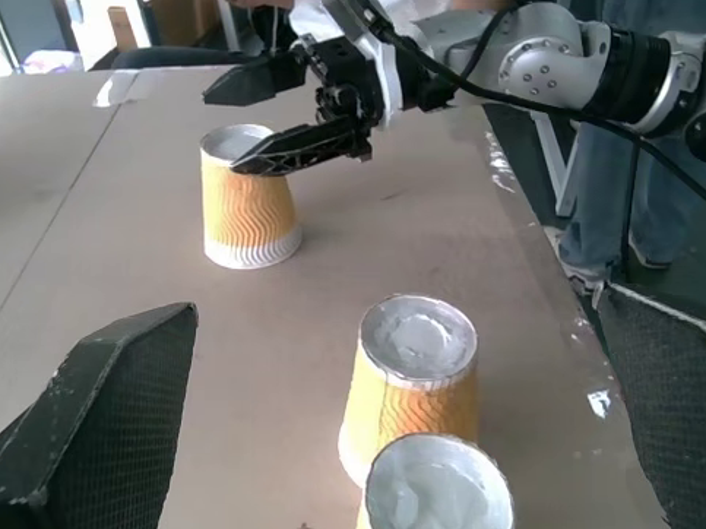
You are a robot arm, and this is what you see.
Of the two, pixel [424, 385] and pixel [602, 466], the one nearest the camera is pixel [424, 385].
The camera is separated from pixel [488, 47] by 36 cm.
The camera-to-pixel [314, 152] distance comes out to 36 cm.
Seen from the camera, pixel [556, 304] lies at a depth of 39 cm.
